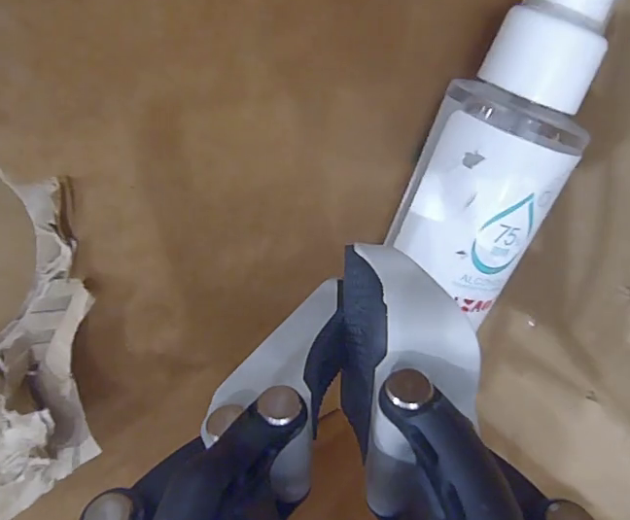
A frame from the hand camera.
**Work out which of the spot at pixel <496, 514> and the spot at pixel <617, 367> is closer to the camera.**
The spot at pixel <496, 514>

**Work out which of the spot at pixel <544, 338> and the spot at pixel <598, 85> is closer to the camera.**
The spot at pixel <598, 85>

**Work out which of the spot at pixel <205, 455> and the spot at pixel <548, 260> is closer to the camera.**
The spot at pixel <205, 455>

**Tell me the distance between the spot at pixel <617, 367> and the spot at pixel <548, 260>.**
Around 38 millimeters

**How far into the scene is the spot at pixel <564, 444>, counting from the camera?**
Around 145 millimeters

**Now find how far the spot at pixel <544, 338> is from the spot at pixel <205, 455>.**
Around 115 millimeters

